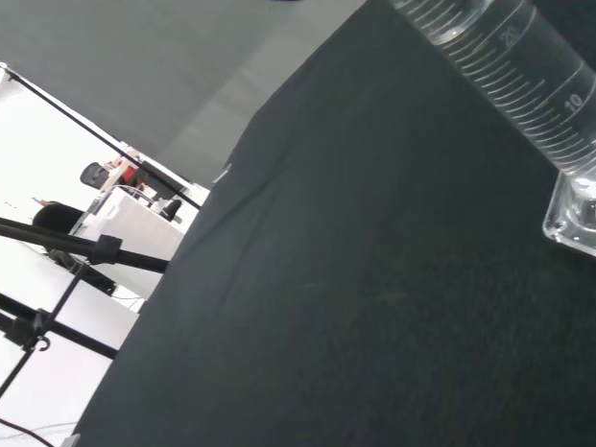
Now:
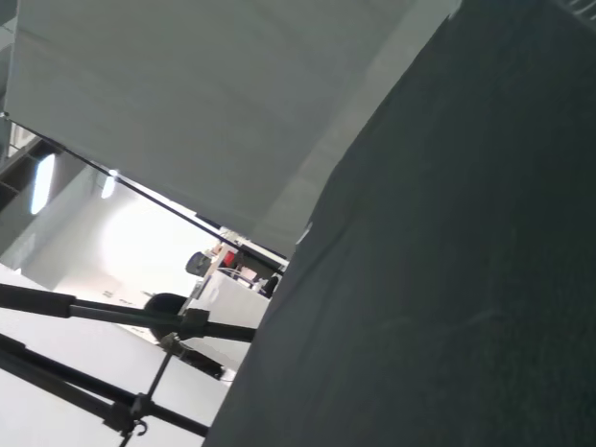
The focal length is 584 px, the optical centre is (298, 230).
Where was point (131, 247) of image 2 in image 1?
[20, 148]
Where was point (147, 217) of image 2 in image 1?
[40, 118]
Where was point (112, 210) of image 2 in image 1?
[1, 106]
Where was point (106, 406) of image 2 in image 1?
[8, 320]
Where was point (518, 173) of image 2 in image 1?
[429, 178]
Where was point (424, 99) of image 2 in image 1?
[353, 70]
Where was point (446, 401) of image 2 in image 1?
[352, 359]
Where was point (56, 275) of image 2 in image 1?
out of view
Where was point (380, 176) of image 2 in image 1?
[305, 138]
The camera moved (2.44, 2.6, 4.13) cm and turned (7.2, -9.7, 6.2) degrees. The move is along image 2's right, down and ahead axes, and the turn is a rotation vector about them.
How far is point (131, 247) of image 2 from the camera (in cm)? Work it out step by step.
Match in image 1: (20, 148)
Lens distortion: small
With the camera's turn undone = (20, 148) rotated by (-7.2, 9.7, -6.2) degrees = (132, 248)
Parallax in x = 132 - 131 = 1 px, too small to triangulate
Depth by eye ≈ 719.8 cm
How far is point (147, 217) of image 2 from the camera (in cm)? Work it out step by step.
Match in image 1: (40, 118)
Lens distortion: small
With the camera's turn undone = (40, 118) rotated by (-7.2, 9.7, -6.2) degrees = (147, 218)
Parallax in y = 218 - 217 = 1 px, too small to triangulate
Depth by eye ≈ 726.6 cm
